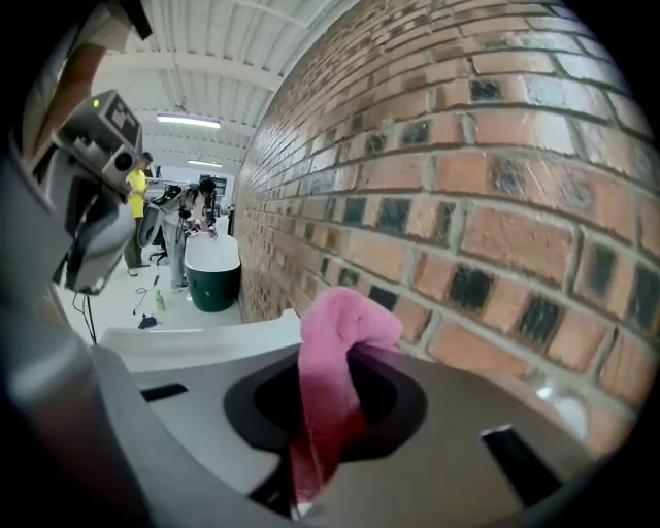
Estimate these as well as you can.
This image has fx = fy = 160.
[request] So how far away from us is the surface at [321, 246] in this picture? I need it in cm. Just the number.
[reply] 33.9
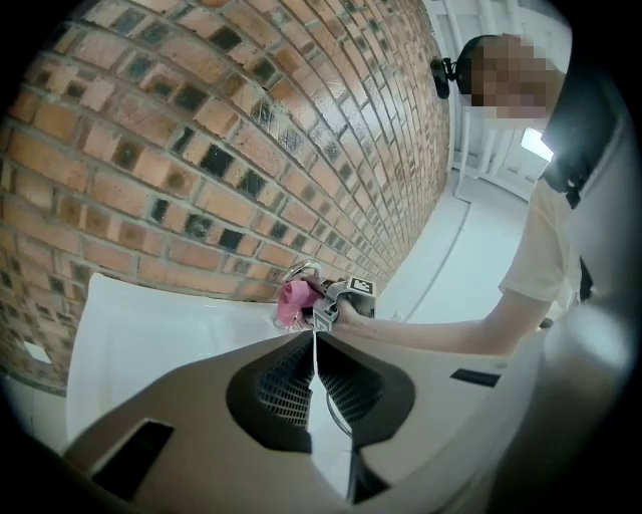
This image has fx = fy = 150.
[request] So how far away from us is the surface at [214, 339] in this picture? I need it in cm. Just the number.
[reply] 28.9
